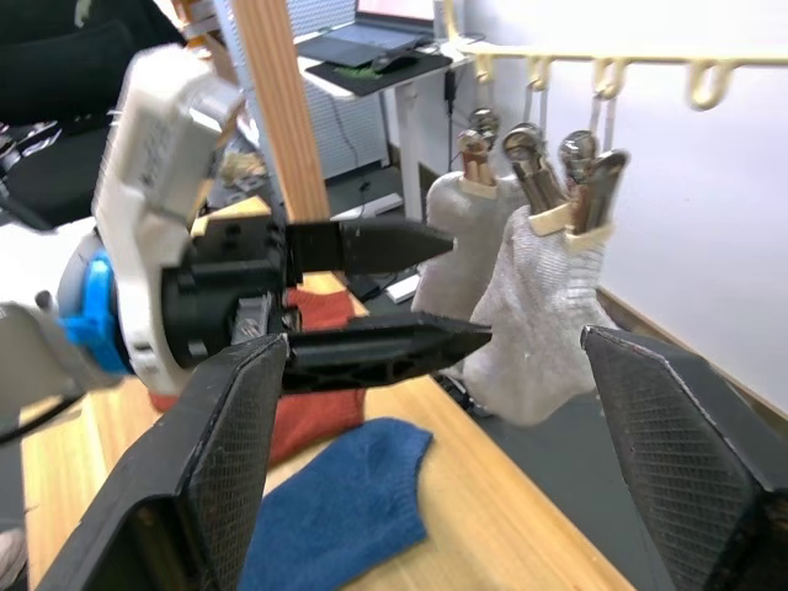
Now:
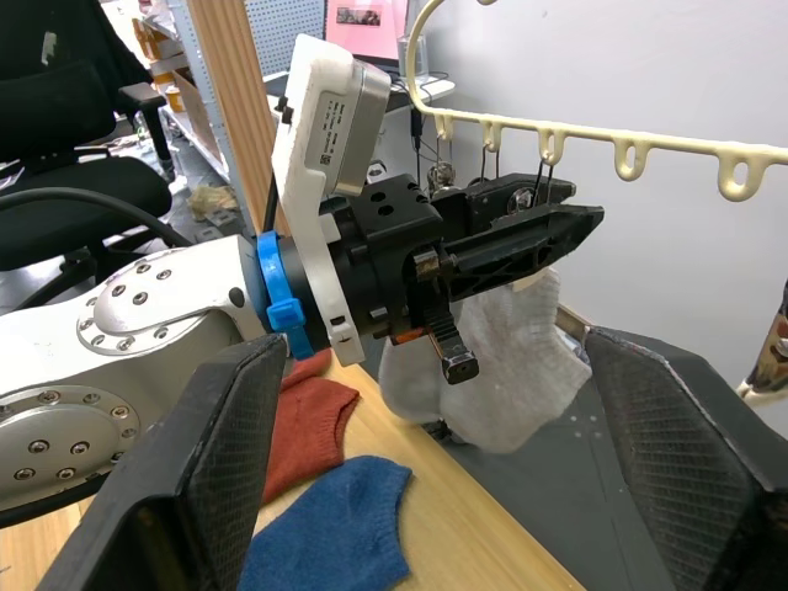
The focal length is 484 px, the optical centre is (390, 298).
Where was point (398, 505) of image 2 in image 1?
[417, 468]
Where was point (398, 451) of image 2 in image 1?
[420, 414]
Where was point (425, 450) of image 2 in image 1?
[447, 414]
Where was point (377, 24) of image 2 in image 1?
out of view
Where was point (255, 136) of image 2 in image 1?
[281, 86]
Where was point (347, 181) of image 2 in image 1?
moved
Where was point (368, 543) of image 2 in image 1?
[386, 504]
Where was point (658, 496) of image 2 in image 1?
on the gripper
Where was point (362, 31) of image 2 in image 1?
out of view
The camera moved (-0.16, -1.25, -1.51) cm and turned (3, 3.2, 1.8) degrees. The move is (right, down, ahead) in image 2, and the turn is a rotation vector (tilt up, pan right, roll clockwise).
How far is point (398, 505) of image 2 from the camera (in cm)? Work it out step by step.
Same point in image 1: (417, 468)
Lens distortion: small
Without the rotation = (417, 468) rotated by (-3, -3.2, -1.8) degrees = (396, 496)
Disparity in y = 496 - 505 = -9 px, too small to triangulate
Estimated depth ≈ 35.6 cm
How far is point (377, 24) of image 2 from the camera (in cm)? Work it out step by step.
Same point in image 1: out of view, so can't triangulate
Estimated depth ≈ 110.9 cm
